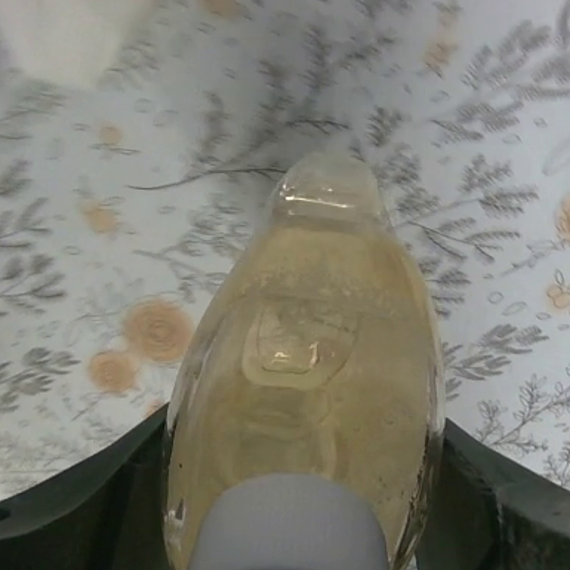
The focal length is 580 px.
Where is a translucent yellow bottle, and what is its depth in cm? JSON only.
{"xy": [305, 418], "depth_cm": 10.2}
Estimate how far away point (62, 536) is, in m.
0.066
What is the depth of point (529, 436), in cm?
31.6
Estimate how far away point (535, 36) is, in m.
0.235
